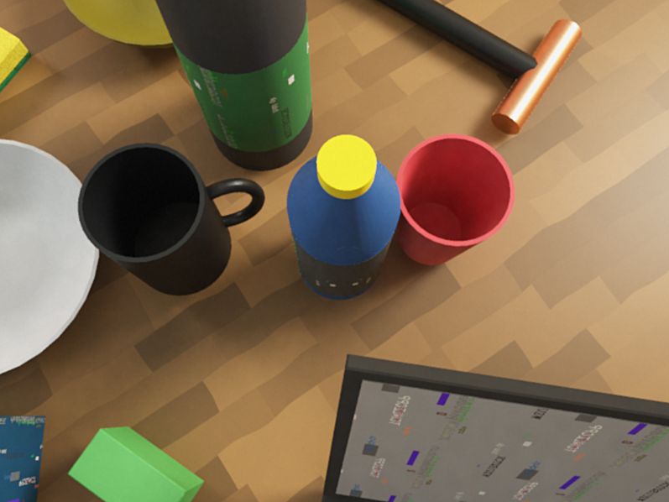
If I'm looking through this camera, how far away is the mug at (158, 213)? (in mm) A rough figure will do. Don't use digits.
five hundred nine millimetres
How far off is the hammer at (499, 54) from the point at (666, 359)? (in mm) A rough figure will do. Don't use digits.
two hundred eighty-five millimetres
Which has the lower depth value, the hammer at (499, 54) or the bottle at (342, 217)?
the bottle
